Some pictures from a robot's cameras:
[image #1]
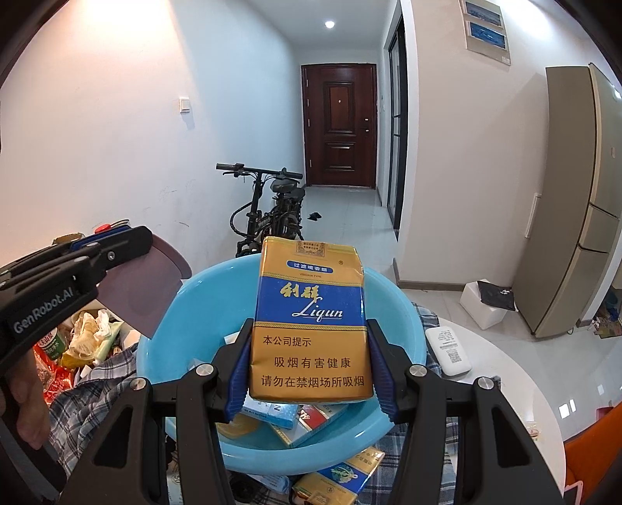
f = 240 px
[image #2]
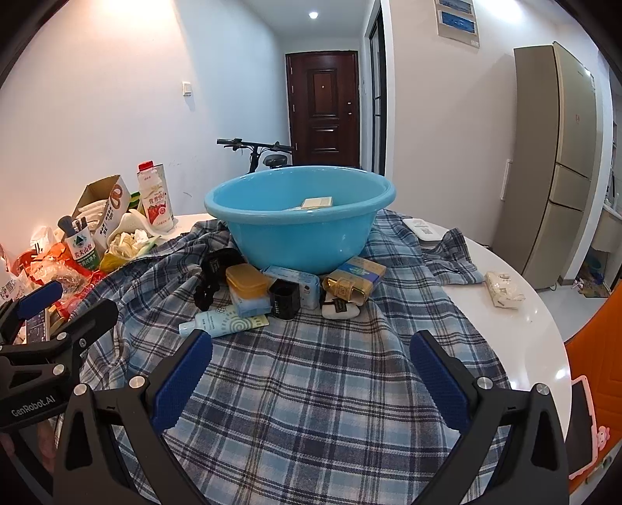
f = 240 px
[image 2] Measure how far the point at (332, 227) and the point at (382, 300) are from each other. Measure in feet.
0.4 ft
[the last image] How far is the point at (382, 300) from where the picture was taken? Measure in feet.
1.0 ft
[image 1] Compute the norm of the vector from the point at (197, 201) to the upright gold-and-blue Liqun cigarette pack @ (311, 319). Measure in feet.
4.6 ft
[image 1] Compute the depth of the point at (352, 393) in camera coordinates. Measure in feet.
0.3 ft
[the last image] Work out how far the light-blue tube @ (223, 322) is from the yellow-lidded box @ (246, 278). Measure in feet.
0.2 ft
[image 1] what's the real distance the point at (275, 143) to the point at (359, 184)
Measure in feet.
6.0 ft
